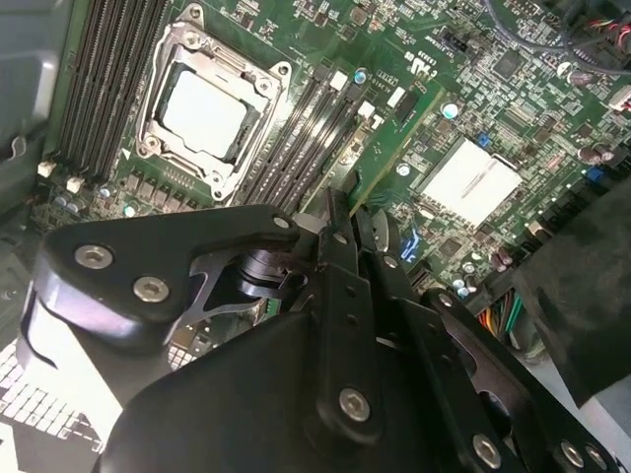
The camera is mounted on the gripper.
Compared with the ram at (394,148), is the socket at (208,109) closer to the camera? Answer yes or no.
no
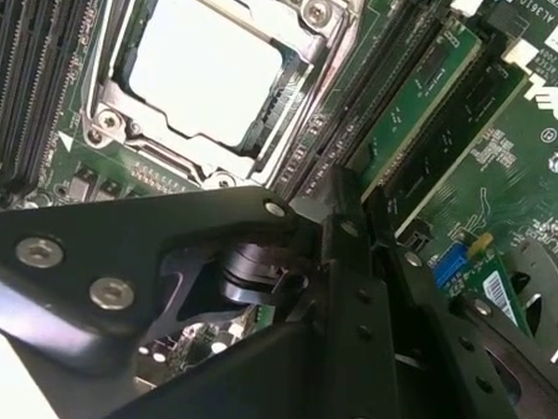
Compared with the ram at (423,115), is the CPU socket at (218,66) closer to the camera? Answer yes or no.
no
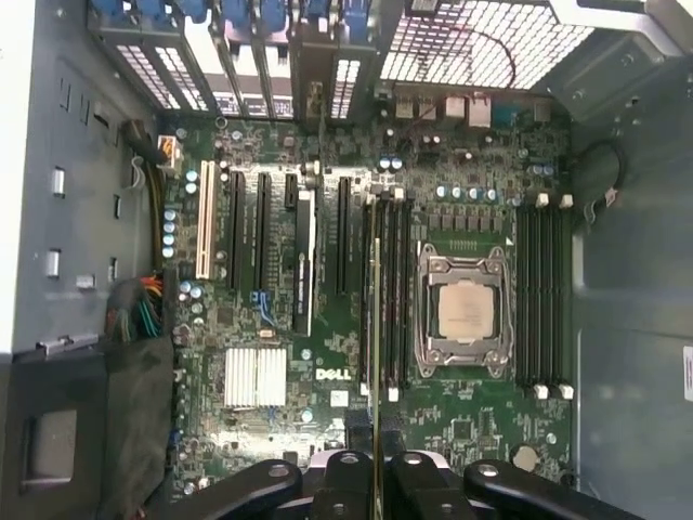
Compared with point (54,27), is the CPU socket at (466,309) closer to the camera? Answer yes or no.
no
